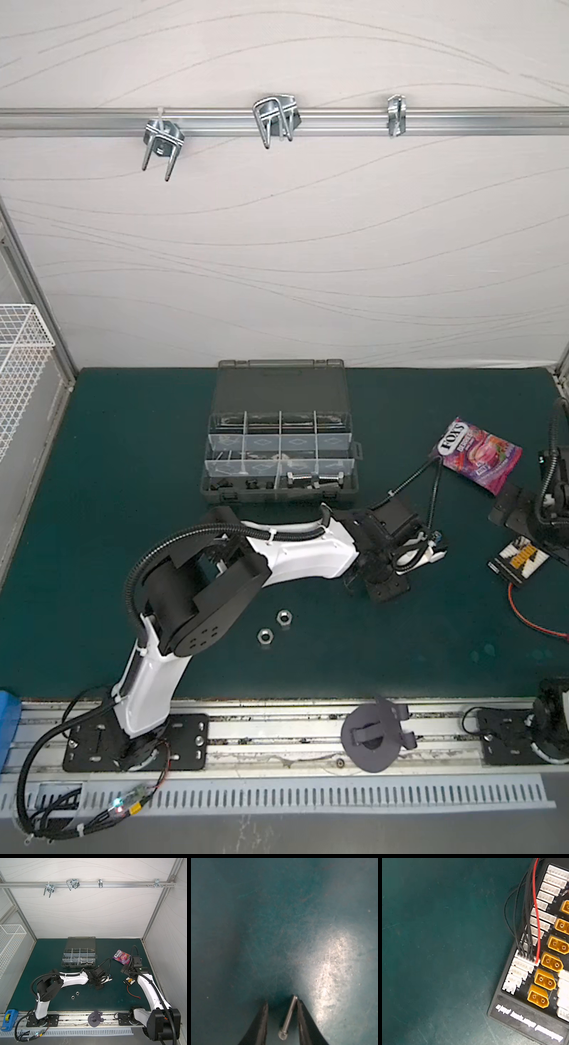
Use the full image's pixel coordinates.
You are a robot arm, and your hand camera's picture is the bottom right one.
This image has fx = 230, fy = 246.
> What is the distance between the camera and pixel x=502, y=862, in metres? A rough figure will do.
0.20 metres or so.
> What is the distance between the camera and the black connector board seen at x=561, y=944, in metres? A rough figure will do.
0.18 metres or so.
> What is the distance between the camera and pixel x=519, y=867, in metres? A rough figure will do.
0.20 metres or so.
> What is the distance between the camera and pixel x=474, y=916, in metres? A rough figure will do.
0.21 metres or so.
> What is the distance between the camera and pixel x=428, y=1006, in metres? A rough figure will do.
0.24 metres or so.
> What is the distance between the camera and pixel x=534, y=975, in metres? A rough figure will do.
0.19 metres or so.
